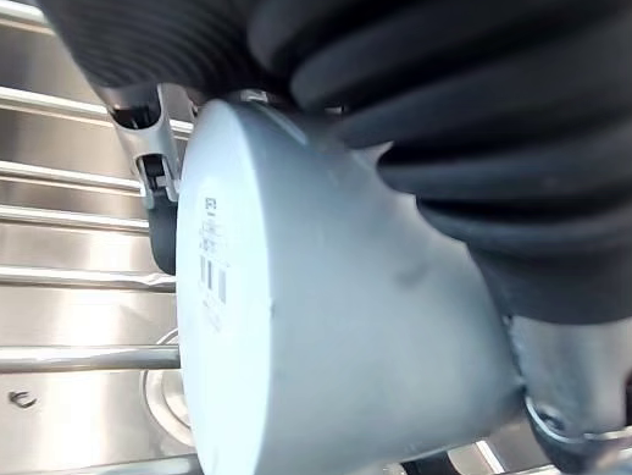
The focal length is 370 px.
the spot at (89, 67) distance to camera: 8.4 cm.
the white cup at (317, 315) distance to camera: 6.7 cm.
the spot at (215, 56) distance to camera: 7.3 cm.
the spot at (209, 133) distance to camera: 8.4 cm.
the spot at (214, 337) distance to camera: 8.7 cm.
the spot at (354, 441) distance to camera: 7.3 cm.
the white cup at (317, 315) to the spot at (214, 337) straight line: 3.3 cm.
